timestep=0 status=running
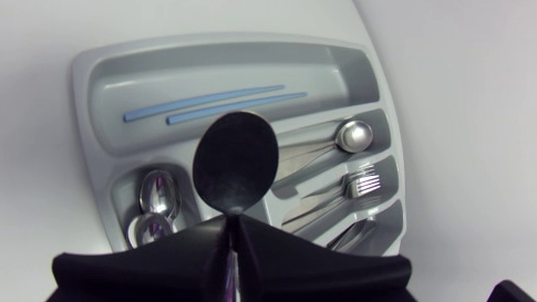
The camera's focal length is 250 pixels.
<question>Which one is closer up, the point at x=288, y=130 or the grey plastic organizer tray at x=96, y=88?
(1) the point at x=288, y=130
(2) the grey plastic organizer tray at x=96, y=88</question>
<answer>2</answer>
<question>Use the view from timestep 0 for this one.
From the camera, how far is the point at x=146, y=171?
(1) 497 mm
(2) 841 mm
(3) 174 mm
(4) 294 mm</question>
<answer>3</answer>
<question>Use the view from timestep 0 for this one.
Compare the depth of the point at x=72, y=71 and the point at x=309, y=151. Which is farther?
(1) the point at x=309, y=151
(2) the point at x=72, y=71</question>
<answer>1</answer>
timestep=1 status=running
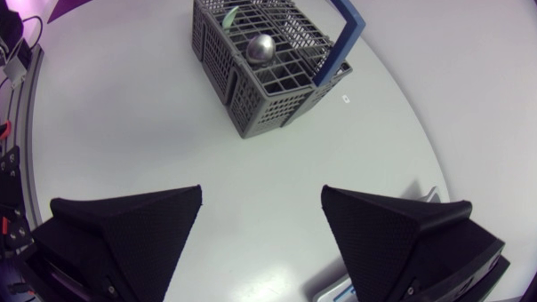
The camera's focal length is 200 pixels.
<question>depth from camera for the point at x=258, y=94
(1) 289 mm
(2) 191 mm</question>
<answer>2</answer>
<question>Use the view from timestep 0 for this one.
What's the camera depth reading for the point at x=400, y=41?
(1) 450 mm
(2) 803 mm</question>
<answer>1</answer>
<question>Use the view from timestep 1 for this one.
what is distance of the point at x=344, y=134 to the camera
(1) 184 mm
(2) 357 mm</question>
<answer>2</answer>
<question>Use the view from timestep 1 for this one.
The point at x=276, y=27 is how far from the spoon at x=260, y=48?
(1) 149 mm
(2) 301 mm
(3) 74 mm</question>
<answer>3</answer>
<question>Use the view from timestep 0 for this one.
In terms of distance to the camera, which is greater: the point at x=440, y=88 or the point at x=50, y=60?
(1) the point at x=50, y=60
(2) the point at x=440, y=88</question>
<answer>2</answer>
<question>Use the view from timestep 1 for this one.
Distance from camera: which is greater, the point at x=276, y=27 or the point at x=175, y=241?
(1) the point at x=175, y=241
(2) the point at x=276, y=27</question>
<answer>2</answer>
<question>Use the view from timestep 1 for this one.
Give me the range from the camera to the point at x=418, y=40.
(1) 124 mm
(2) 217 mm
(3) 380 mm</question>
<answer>3</answer>
